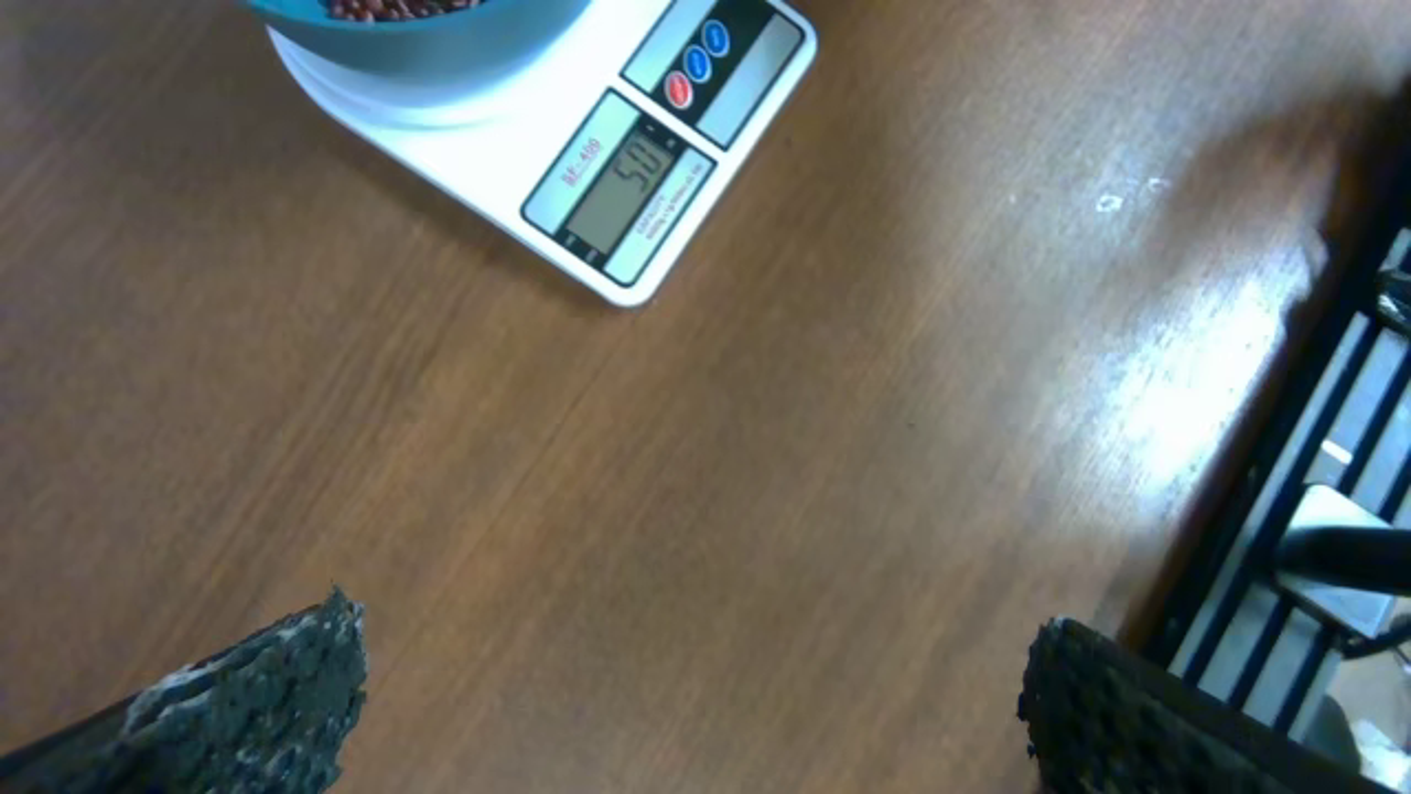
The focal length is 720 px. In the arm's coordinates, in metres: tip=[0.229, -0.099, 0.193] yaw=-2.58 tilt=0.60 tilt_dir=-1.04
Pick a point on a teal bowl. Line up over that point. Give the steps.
Teal bowl: at (428, 51)
Going straight down, the gripper lands at: (692, 548)
Error right in the picture ≈ -0.090 m
Error up in the picture ≈ 0.167 m
Picture right, in the arm's axes = (cos(yaw), sin(yaw)) = (cos(-2.58), sin(-2.58)) = (-0.846, -0.533)
Picture up, in the arm's axes = (-sin(yaw), cos(yaw)) = (0.533, -0.846)
Move = error right × picture right + error up × picture up = -0.090 × (-0.846, -0.533) + 0.167 × (0.533, -0.846) = (0.165, -0.093) m
Target = tip + move = (0.229, -0.099) + (0.165, -0.093) = (0.394, -0.192) m
Length of the move = √(0.165² + (-0.093)²) = 0.189 m
Lined up before the move (within 0.02 m)? 0.189 ≥ 0.02, so no
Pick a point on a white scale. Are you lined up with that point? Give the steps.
White scale: at (589, 144)
Going straight down, the gripper lands at: (692, 548)
Error right in the picture ≈ -0.045 m
Error up in the picture ≈ 0.167 m
Picture right, in the arm's axes = (cos(yaw), sin(yaw)) = (cos(-2.58), sin(-2.58)) = (-0.846, -0.533)
Picture up, in the arm's axes = (-sin(yaw), cos(yaw)) = (0.533, -0.846)
Move = error right × picture right + error up × picture up = -0.045 × (-0.846, -0.533) + 0.167 × (0.533, -0.846) = (0.127, -0.117) m
Target = tip + move = (0.229, -0.099) + (0.127, -0.117) = (0.356, -0.216) m
Length of the move = √(0.127² + (-0.117)²) = 0.173 m
Lined up (within 0.02 m)? 0.173 ≥ 0.02, so no
